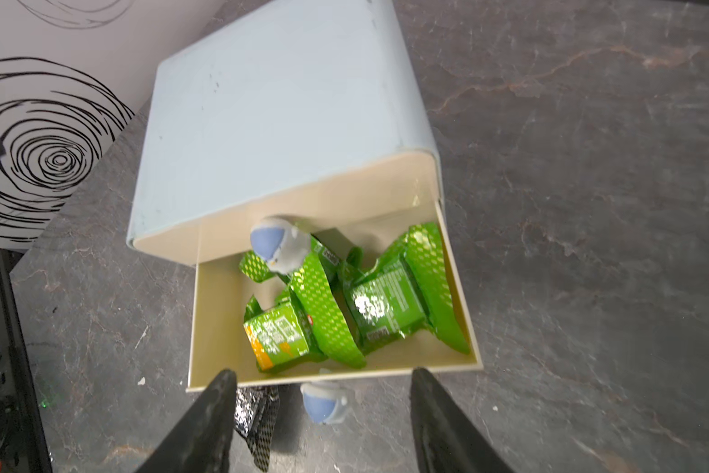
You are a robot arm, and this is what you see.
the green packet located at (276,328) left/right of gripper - left
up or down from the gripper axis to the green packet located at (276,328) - down
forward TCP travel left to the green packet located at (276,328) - 80 mm
